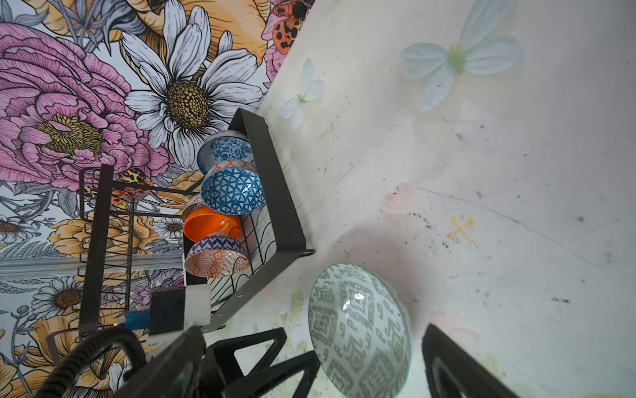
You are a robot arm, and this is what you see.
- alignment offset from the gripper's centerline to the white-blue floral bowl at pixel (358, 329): 5.7 centimetres to the right, 14.3 centimetres down.
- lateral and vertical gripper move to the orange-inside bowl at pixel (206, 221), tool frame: 21.5 centimetres to the left, 14.1 centimetres down.
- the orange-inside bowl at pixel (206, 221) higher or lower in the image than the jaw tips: Higher.
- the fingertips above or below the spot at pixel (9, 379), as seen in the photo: Above.
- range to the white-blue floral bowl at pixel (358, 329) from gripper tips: 19.0 centimetres.
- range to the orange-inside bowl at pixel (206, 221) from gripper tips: 43.3 centimetres.
